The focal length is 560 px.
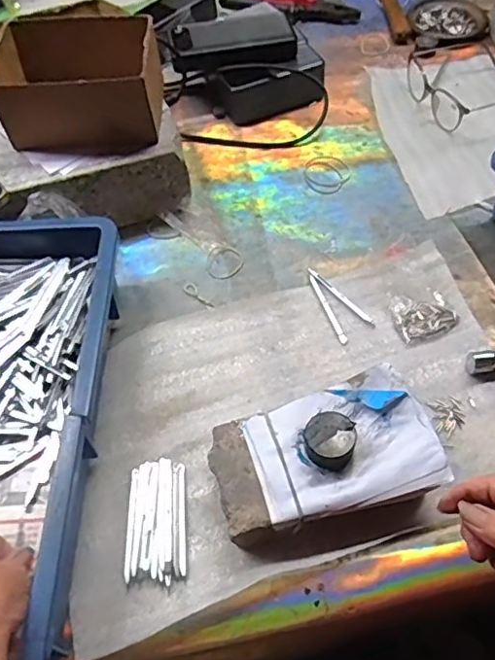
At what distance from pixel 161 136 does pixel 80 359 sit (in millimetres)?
248

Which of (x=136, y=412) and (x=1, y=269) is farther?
(x=1, y=269)

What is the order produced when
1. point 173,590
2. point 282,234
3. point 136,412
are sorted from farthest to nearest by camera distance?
1. point 282,234
2. point 136,412
3. point 173,590

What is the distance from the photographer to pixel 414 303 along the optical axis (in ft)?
1.75

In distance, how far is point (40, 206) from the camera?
1.860ft

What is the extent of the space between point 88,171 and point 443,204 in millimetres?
375

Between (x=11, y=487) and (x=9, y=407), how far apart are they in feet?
0.22

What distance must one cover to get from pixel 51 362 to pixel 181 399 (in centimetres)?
11.6

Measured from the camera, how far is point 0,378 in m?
0.49

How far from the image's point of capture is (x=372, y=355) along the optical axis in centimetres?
51.1

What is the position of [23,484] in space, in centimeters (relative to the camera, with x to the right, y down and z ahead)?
(-18.0, 12.6, 46.1)

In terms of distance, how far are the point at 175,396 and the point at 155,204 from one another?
23.3cm

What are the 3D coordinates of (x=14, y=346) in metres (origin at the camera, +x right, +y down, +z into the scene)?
(-0.201, 0.015, 0.502)

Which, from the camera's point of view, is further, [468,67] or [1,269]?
[468,67]

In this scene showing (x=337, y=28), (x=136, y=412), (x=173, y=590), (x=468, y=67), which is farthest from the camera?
(x=337, y=28)

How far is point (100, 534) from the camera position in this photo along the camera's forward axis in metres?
0.43

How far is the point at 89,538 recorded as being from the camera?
0.43m

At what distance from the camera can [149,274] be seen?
600mm

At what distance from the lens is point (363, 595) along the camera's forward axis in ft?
1.33

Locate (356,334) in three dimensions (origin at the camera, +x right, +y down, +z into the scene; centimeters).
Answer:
(10.4, 0.5, 53.1)

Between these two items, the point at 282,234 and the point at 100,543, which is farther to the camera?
the point at 282,234

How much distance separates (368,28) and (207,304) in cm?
52.5

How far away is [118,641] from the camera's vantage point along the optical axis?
38.4 centimetres
